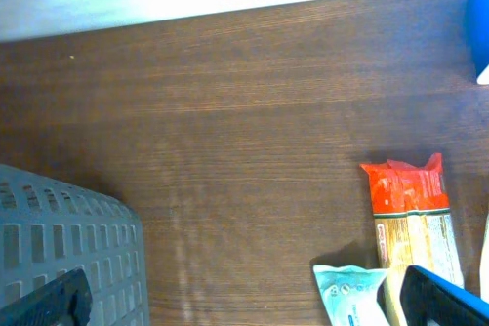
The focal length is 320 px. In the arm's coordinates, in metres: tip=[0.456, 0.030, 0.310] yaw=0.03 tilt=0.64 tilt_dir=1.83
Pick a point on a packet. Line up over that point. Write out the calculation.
Packet: at (408, 192)
Spot straight below the gripper: (288, 239)
Offset right in the image ≈ 0.135 m
Offset up in the image ≈ 0.054 m
Image right, in the arm's axes = (cos(yaw), sin(yaw)) = (cos(0.03), sin(0.03)) = (1.000, 0.030)
Image up, in the arm's axes = (-sin(yaw), cos(yaw)) = (-0.030, 1.000)
Move = offset right × image right + offset up × image up = 0.135 × (1.000, 0.030) + 0.054 × (-0.030, 1.000) = (0.133, 0.058) m
Goal = tip + move = (0.456, 0.030) + (0.133, 0.058) = (0.589, 0.088) m
Distance to move = √(0.133² + 0.058²) = 0.145 m
Already lined up (within 0.02 m)? 0.145 ≥ 0.02, so no
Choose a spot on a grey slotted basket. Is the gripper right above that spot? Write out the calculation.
Grey slotted basket: at (59, 227)
Spot straight below the gripper: (288, 239)
Offset right in the image ≈ -0.182 m
Offset up in the image ≈ 0.014 m
Image right, in the arm's axes = (cos(yaw), sin(yaw)) = (cos(0.03), sin(0.03)) = (1.000, 0.030)
Image up, in the arm's axes = (-sin(yaw), cos(yaw)) = (-0.030, 1.000)
Move = offset right × image right + offset up × image up = -0.182 × (1.000, 0.030) + 0.014 × (-0.030, 1.000) = (-0.182, 0.009) m
Goal = tip + move = (0.456, 0.030) + (-0.182, 0.009) = (0.274, 0.039) m
Distance to move = √((-0.182)² + 0.009²) = 0.182 m
Lined up (within 0.02 m)? 0.182 ≥ 0.02, so no
